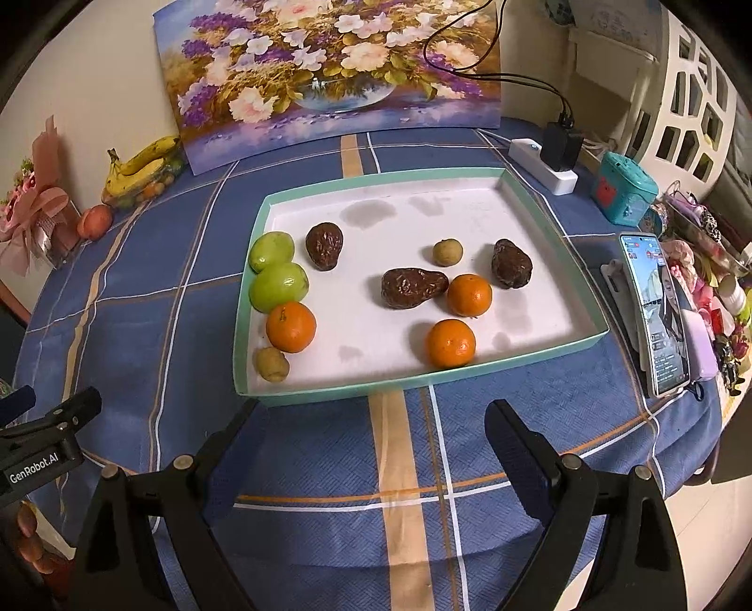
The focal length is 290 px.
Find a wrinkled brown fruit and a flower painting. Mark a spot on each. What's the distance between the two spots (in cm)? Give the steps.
Wrinkled brown fruit: pixel (405, 287), depth ~ 21.4 cm
Flower painting: pixel (361, 79), depth ~ 34.8 cm
Difference across the image ~ 37.4 cm
Depth difference = 34.8 - 21.4 = 13.4 cm
Total distance = sqrt(difference across the image**2 + depth difference**2) = sqrt(37.4**2 + 13.4**2) = 39.7 cm
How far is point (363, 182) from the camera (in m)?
0.299
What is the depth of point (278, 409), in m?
0.202
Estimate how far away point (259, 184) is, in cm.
35.8
